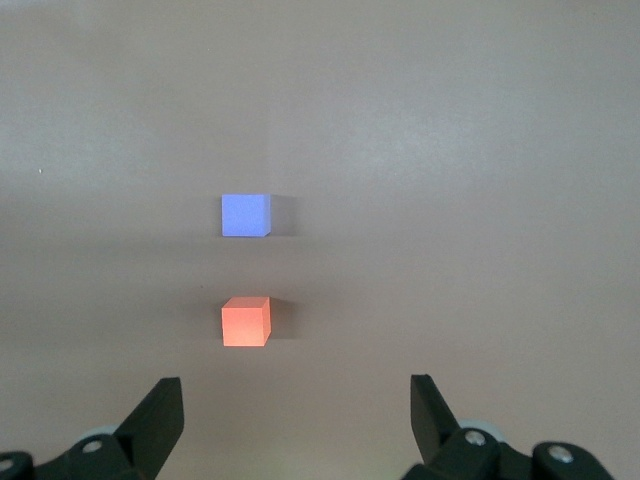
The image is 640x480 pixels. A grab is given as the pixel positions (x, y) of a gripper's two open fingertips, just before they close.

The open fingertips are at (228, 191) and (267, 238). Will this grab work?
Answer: Yes

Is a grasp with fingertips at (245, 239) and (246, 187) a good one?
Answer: Yes

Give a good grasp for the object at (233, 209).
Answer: [[248, 241], [250, 186]]

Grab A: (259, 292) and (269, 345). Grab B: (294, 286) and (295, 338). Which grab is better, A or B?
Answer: A

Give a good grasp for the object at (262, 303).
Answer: [[234, 294], [271, 338]]

